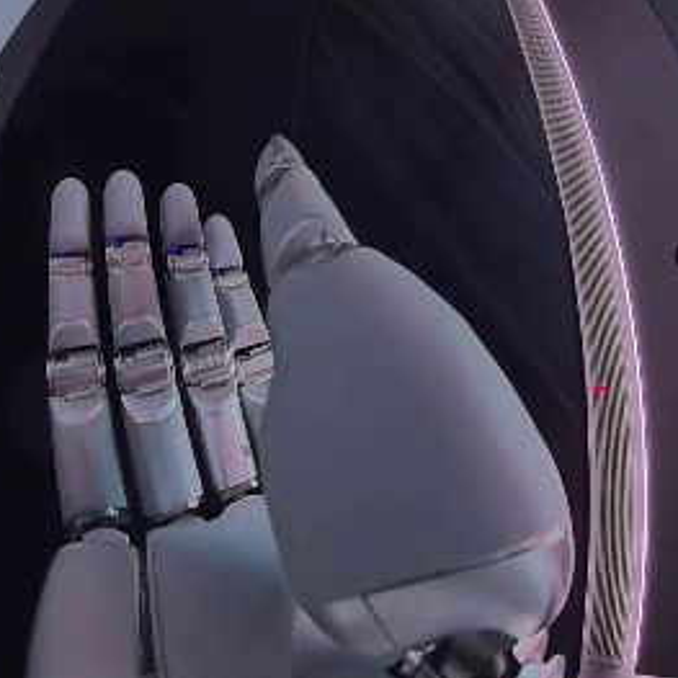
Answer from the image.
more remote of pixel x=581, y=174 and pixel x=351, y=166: Pixel x=581, y=174.
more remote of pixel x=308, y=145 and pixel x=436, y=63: Pixel x=436, y=63.
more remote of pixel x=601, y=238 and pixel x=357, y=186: Pixel x=601, y=238.
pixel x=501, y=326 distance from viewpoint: 37.2 in.
